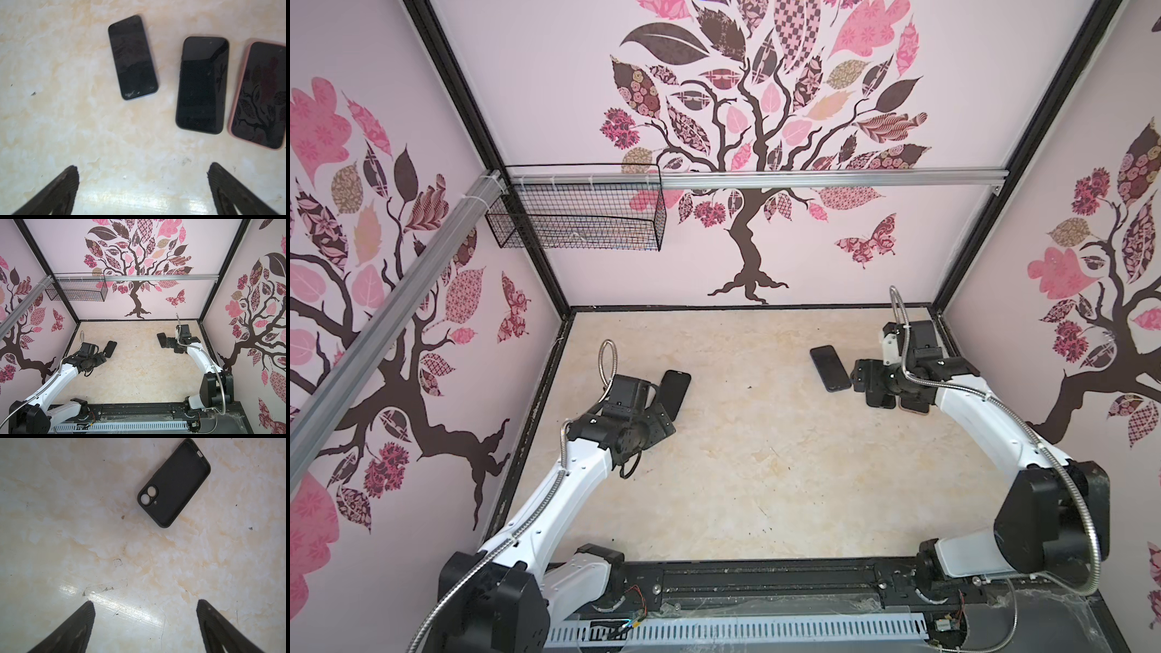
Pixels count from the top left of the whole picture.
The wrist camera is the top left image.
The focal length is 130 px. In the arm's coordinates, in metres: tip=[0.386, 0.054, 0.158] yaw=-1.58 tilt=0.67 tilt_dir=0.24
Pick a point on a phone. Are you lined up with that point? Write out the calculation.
Phone: pixel (132, 56)
Going straight down, the gripper lands at: (156, 141)
Error right in the image ~ -0.040 m
Error up in the image ~ 0.144 m
Image right, in the arm's axes = (cos(yaw), sin(yaw)) = (cos(-1.58), sin(-1.58)) = (-0.009, -1.000)
Image up, in the arm's axes = (-sin(yaw), cos(yaw)) = (1.000, -0.009)
Move = error right * image right + error up * image up = -0.040 * (-0.009, -1.000) + 0.144 * (1.000, -0.009) = (0.144, 0.039) m
Target = tip + move = (0.386, 0.054) + (0.144, 0.039) = (0.530, 0.093) m
Distance to move = sqrt(0.144**2 + 0.039**2) = 0.149 m
Lined up (within 0.02 m)? 0.149 >= 0.02, so no
